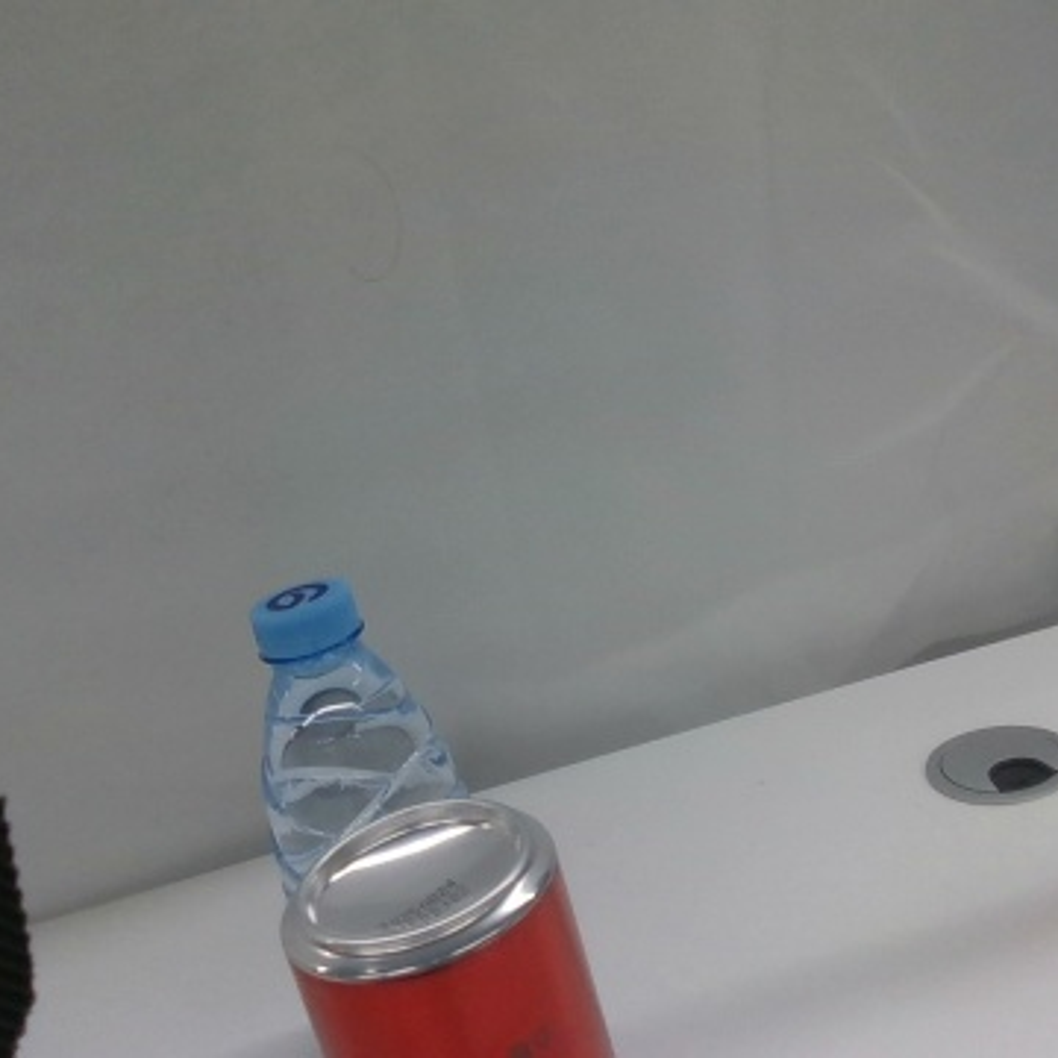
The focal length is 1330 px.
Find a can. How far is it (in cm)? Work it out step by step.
Location: (427, 924)
Endpoints: (283, 928), (577, 928)
Span in pixels = 577 - 283 = 294 px
Real span ≈ 6.8 cm
Distance = focal length · real span / span in pixels = 1330 · 6.8 / 294 = 30.8 cm
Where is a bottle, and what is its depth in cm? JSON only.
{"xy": [357, 753], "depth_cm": 40.4}
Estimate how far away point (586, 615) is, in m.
0.612
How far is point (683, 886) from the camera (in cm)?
49.5
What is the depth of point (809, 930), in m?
0.454
